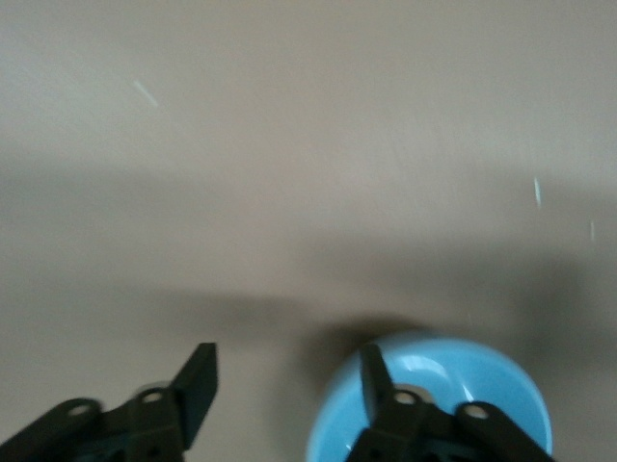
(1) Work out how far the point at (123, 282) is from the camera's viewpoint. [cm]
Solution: Its depth is about 22.0 cm.
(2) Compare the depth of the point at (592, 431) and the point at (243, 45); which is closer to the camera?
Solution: The point at (243, 45).
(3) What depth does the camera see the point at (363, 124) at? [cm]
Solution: Roughly 21.8 cm.
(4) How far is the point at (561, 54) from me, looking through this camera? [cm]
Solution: 22.1 cm or so.
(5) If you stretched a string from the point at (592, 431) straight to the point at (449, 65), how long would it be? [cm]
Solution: Straight line: 26.7 cm.
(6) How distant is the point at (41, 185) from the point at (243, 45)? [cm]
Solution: Looks like 13.8 cm.
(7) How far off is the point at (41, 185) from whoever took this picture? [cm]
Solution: 20.9 cm from the camera.
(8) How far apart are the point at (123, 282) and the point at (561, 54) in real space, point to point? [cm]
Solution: Straight line: 29.4 cm.
